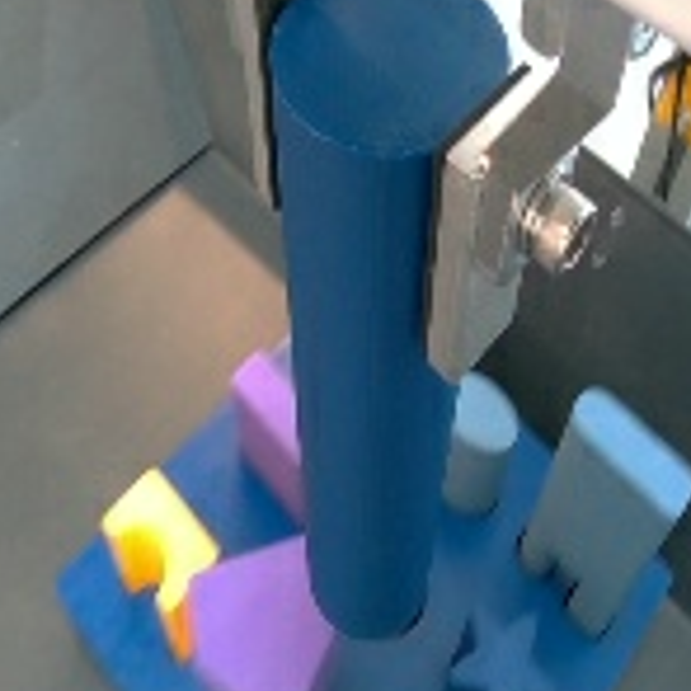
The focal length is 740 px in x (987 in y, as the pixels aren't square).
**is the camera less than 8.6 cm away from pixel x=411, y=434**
No

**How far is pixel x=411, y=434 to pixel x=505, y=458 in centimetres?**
21.3

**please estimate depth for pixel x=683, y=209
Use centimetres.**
41.3

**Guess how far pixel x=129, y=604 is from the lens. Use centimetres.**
36.4

